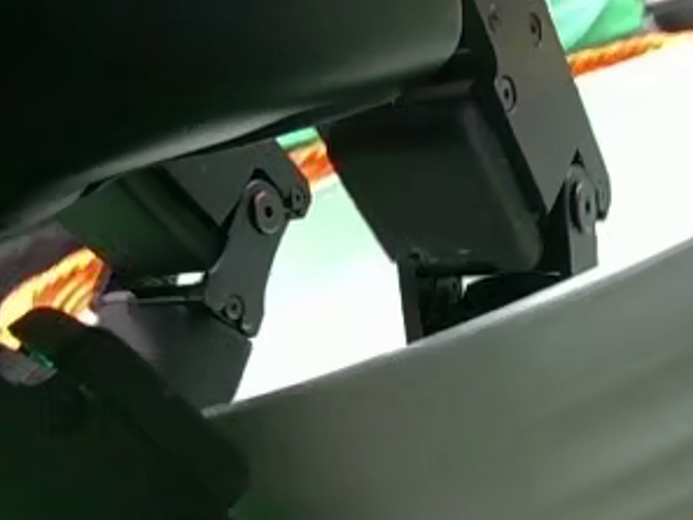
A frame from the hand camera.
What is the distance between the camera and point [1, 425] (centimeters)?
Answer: 7.1
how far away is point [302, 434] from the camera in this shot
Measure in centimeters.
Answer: 9.2
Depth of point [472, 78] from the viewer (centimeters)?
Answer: 10.1
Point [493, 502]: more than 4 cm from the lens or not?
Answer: yes
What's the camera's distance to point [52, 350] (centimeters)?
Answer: 7.6
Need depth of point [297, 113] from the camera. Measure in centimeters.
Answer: 7.3
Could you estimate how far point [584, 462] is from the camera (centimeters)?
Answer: 9.1
